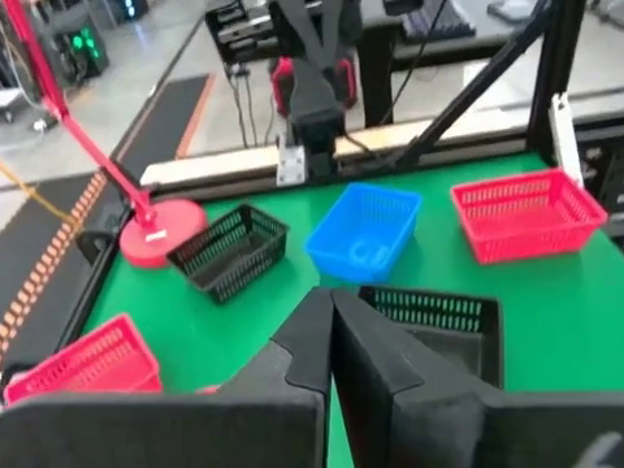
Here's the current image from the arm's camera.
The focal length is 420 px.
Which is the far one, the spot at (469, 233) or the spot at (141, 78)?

the spot at (141, 78)

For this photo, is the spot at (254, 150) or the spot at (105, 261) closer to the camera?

the spot at (105, 261)

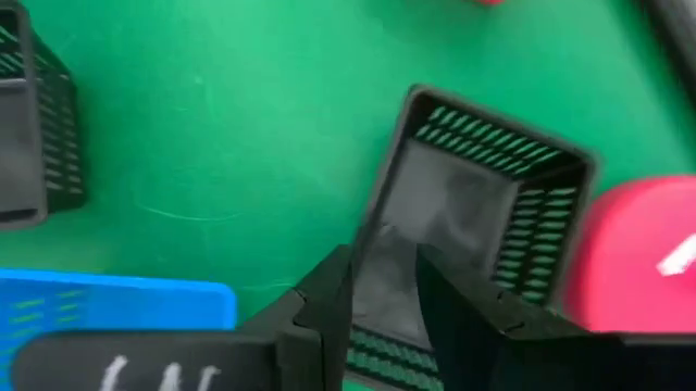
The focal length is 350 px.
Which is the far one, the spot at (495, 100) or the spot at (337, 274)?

the spot at (495, 100)

